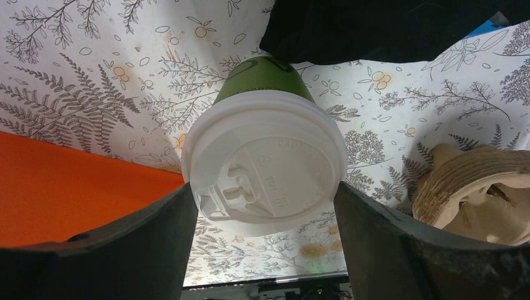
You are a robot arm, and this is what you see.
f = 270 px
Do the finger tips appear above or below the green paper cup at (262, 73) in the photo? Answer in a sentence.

The finger tips appear below the green paper cup at (262, 73) in the photo.

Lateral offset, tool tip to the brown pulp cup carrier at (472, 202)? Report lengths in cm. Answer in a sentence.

The left-right offset of the brown pulp cup carrier at (472, 202) with respect to the end effector is 21.5 centimeters right.

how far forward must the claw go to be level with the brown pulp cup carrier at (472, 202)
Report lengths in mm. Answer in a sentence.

The approach depth from the fingertips to the brown pulp cup carrier at (472, 202) is about 58 millimeters.

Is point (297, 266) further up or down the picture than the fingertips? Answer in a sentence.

Point (297, 266) is further down in the picture.

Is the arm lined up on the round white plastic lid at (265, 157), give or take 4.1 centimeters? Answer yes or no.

yes

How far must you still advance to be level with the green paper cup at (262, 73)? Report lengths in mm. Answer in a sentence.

Moving straight along its axis, the tool tip reaches the level of the green paper cup at (262, 73) after 66 millimeters.

